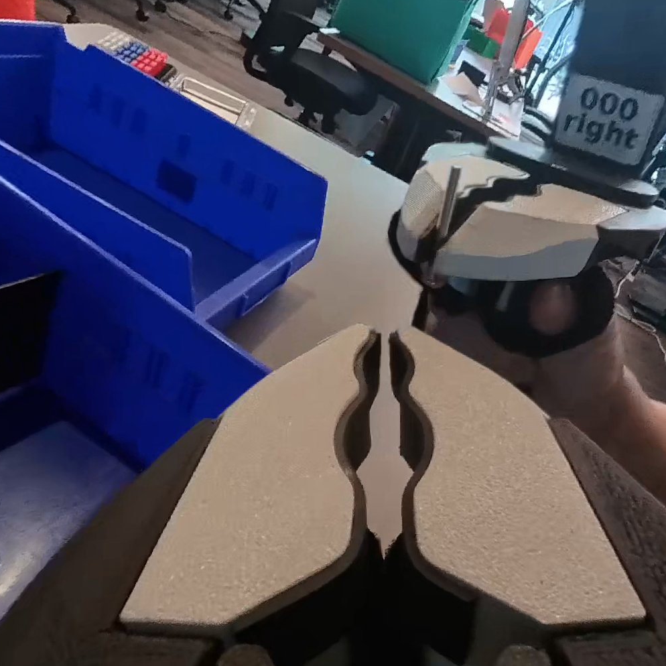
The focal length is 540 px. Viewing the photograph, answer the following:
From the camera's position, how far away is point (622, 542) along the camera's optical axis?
67 mm

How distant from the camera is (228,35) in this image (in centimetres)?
417.2

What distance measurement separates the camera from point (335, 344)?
0.117 meters

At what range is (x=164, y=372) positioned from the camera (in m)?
0.296

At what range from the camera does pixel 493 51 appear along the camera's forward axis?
12.111 feet

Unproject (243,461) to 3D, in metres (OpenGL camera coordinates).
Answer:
(-0.013, -0.021, -0.087)

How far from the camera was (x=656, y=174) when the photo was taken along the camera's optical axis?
4.363 m

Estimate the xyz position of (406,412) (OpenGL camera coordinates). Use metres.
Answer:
(0.015, -0.015, -0.099)

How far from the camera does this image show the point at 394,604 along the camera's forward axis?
0.258m

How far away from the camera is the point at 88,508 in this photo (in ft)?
0.949

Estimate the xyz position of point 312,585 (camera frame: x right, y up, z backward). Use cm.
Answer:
(-0.2, -3.2, -6.6)

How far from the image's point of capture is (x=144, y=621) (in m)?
0.064
